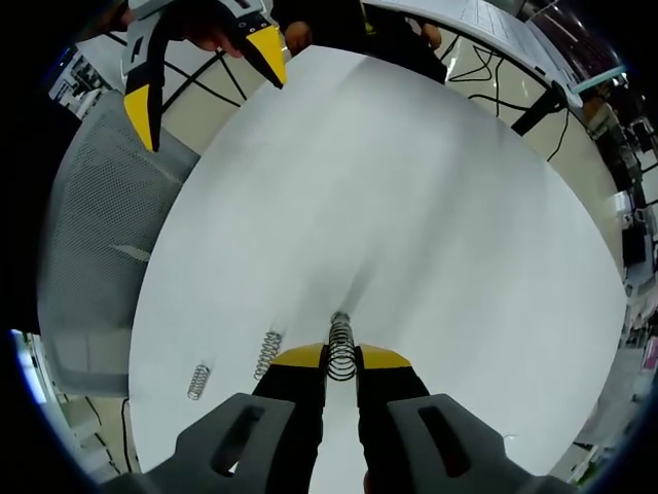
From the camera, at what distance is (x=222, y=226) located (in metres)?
0.204

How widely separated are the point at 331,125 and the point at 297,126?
0.039 m

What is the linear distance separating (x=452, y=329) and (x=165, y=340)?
0.327 metres

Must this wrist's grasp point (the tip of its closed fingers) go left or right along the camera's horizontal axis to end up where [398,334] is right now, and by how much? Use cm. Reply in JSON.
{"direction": "right", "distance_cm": 5.4}

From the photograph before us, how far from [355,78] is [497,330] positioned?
0.366m

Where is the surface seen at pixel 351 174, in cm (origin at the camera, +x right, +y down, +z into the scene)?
(1.4, -7.8, 20.9)

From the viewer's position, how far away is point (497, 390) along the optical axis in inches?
6.87

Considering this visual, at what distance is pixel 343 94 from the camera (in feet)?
0.741

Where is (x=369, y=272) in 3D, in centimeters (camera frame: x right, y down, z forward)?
(3.0, 1.9, 19.6)

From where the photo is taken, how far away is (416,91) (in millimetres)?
228

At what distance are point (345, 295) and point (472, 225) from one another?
0.504ft

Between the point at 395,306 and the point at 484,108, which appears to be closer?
the point at 395,306

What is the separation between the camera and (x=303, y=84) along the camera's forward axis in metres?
0.230

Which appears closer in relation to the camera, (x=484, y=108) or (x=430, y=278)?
(x=430, y=278)

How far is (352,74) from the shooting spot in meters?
0.232

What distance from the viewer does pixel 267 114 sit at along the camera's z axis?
0.223 meters

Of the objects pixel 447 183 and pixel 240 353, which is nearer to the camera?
pixel 240 353

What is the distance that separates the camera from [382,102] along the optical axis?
0.734 ft

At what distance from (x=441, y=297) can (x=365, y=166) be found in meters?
0.152

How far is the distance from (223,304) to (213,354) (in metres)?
0.060

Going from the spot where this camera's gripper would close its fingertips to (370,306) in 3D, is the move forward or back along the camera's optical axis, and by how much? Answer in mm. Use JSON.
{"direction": "forward", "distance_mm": 67}

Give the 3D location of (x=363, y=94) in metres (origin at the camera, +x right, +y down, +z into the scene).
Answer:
(0.034, -0.202, 0.226)

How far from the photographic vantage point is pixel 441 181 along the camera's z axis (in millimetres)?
208

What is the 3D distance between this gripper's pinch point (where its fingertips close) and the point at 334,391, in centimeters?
9.3

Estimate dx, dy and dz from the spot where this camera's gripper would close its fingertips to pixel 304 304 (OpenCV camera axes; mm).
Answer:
(-33, -14, 68)
